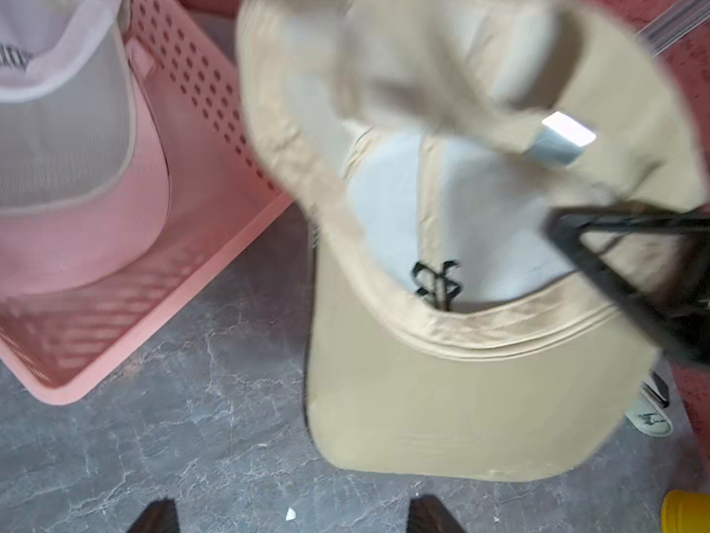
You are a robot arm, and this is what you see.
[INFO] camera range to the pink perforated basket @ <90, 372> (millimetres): 214
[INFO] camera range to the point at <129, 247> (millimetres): 306
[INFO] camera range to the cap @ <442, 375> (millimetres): 218
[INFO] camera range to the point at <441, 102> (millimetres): 165
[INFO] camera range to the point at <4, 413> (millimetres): 246
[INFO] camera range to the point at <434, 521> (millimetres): 84
